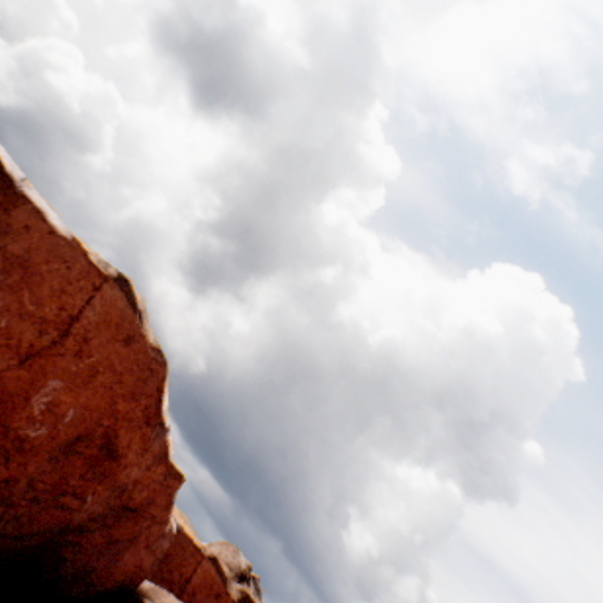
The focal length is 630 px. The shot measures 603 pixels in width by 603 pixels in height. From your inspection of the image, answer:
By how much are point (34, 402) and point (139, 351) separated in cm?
321

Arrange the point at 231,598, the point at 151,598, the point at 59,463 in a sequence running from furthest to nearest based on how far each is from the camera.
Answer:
the point at 231,598, the point at 151,598, the point at 59,463

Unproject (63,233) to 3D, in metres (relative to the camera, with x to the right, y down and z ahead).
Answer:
(-5.89, -1.81, 16.22)

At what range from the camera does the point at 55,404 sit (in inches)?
762

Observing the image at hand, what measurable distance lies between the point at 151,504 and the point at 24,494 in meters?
7.46

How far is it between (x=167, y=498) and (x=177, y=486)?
0.62 metres

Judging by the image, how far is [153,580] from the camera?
4301cm

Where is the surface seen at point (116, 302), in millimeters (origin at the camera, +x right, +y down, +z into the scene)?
(-5246, -120, 18748)

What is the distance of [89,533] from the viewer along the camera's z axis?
2791 centimetres

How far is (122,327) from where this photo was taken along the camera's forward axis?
19431 millimetres

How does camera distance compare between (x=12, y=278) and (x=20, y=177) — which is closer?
(x=20, y=177)

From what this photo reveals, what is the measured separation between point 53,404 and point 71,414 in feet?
2.93

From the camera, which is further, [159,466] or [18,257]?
[159,466]

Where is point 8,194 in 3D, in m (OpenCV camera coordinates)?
(-6.59, -2.53, 14.72)

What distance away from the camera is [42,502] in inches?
915

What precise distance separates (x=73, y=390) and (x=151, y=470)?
8158 millimetres

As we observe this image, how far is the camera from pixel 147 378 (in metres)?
21.6

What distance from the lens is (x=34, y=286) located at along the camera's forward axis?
649 inches

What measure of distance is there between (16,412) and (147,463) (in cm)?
759

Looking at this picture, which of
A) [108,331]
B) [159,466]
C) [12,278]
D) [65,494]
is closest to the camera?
[12,278]

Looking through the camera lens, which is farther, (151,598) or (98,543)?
(151,598)

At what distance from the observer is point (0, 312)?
53.8 ft

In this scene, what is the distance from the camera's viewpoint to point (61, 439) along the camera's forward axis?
825 inches
